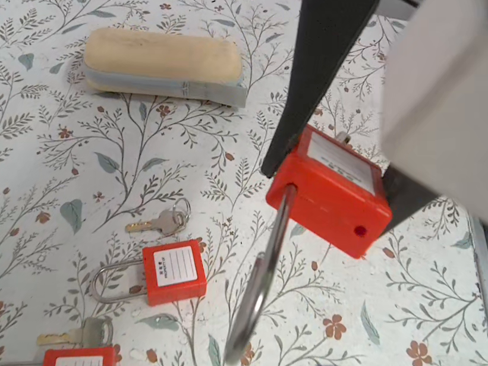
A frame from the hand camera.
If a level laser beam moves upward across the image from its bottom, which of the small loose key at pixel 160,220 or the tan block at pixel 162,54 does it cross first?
the small loose key
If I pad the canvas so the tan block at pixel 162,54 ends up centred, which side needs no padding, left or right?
right
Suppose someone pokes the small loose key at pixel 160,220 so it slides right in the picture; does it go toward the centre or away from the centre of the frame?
toward the centre
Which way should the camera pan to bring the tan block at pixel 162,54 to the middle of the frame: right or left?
left
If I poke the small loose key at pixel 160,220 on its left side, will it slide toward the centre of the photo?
yes
